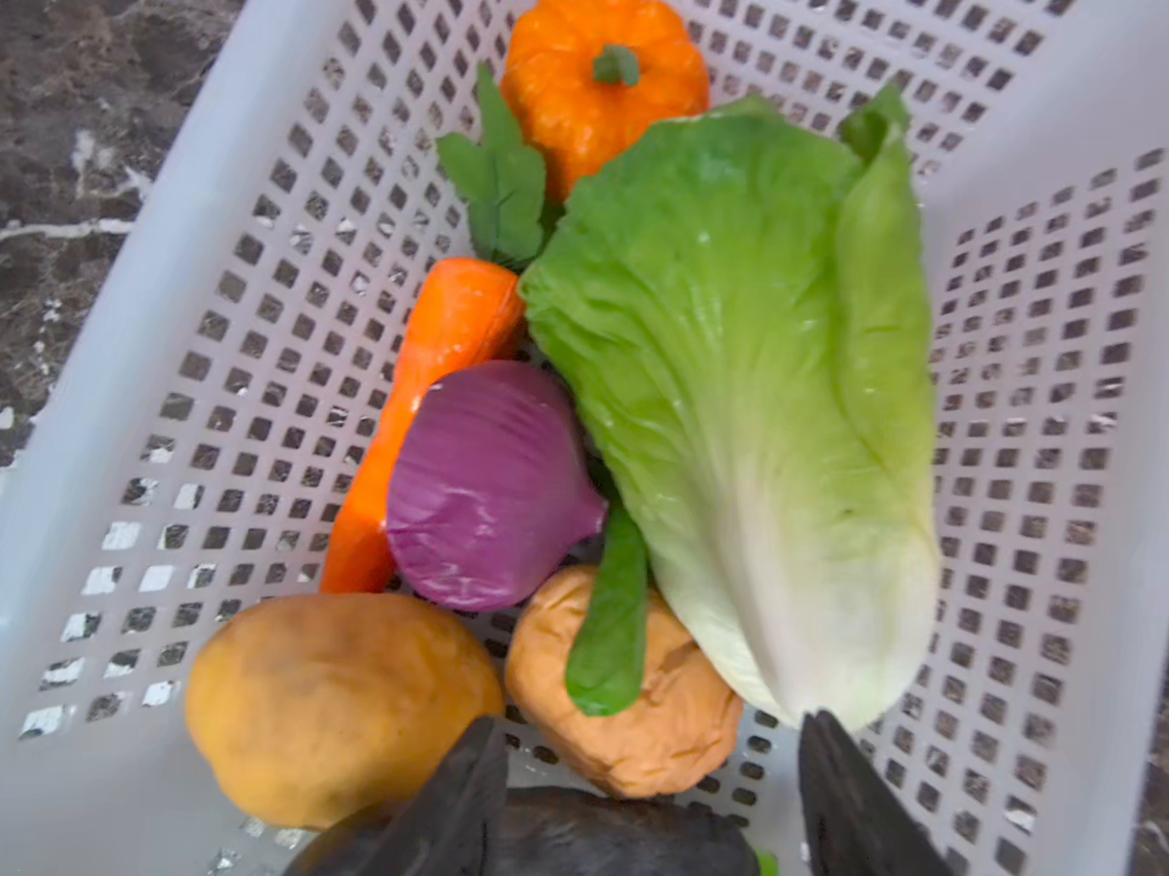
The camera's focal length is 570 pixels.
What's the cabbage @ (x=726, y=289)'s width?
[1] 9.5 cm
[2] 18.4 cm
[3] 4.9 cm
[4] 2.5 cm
1
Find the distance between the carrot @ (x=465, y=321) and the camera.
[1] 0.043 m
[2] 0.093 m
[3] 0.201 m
3
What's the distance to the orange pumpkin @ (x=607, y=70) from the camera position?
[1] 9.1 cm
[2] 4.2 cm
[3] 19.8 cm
3
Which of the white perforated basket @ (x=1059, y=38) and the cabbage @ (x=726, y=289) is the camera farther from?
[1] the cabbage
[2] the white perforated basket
2
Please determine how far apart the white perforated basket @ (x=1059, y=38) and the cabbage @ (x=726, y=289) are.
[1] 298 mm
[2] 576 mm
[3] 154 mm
3
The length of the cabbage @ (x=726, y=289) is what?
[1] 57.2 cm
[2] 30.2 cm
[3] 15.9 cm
3
